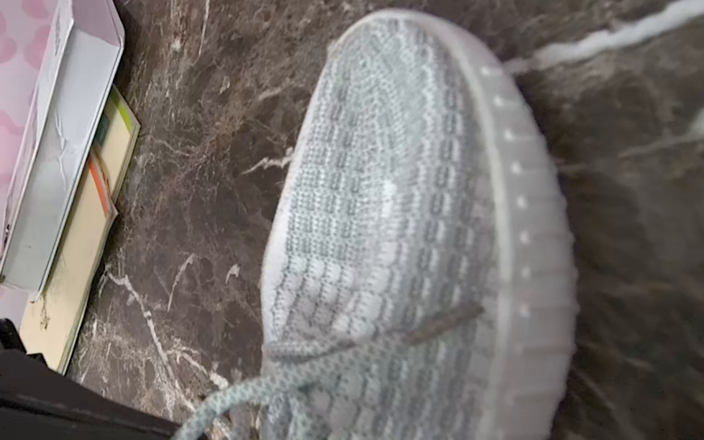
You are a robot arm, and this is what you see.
Out of the surface at <211, 231> and the surface at <436, 172>, closest to the camera is the surface at <436, 172>.
A string stretched from the surface at <81, 106> to the surface at <436, 172> would measure 33.9 cm.
The distance from the camera to the surface at <359, 408> is 11.9 cm.
Between the surface at <81, 106> and the surface at <600, 195>, the nearer to the camera turns out to be the surface at <600, 195>.
In camera coordinates, the surface at <666, 61> has a depth of 13.6 cm.
The surface at <64, 411> is at a depth of 12.3 cm.
